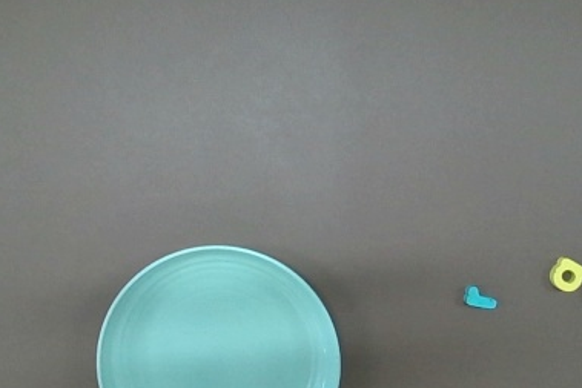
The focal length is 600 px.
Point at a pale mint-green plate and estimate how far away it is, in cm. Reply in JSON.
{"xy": [220, 364], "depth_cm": 50.1}
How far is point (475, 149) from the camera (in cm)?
48.0
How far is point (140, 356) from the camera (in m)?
0.500
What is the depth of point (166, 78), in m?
0.478
